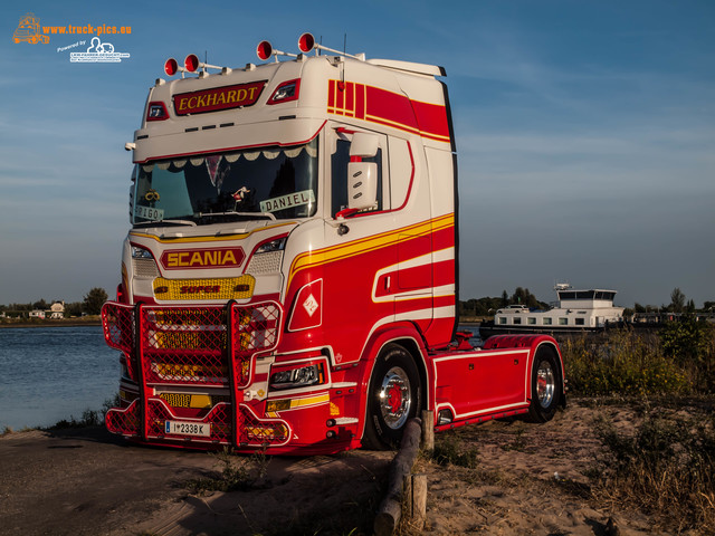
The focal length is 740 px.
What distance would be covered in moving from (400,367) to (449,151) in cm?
317

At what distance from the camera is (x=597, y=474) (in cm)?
672

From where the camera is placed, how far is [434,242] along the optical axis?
375 inches

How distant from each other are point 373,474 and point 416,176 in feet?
13.0

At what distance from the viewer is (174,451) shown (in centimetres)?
870

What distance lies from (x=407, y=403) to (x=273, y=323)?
227cm

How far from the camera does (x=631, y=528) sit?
221 inches

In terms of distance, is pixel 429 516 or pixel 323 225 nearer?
pixel 429 516

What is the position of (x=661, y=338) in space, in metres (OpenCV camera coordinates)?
(7.17, 1.67, 17.33)

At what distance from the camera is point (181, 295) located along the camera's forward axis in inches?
322

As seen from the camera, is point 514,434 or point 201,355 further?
point 514,434

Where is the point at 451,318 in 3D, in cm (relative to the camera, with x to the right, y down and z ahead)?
(127, 69, 994)

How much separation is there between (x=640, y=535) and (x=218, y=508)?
336cm

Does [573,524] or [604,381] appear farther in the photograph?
[604,381]

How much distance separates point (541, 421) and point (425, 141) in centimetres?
500

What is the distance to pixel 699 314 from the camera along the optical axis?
63.3 ft

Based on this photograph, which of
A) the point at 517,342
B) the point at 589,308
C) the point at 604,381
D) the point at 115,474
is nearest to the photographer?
the point at 115,474

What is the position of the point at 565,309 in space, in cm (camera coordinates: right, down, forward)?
(1367, 275, 4828)

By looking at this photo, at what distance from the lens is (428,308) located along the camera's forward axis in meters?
9.45

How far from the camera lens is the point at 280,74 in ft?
27.3

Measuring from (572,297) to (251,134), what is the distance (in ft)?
146

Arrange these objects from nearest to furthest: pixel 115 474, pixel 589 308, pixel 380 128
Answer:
1. pixel 115 474
2. pixel 380 128
3. pixel 589 308

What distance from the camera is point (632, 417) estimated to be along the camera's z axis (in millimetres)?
11281
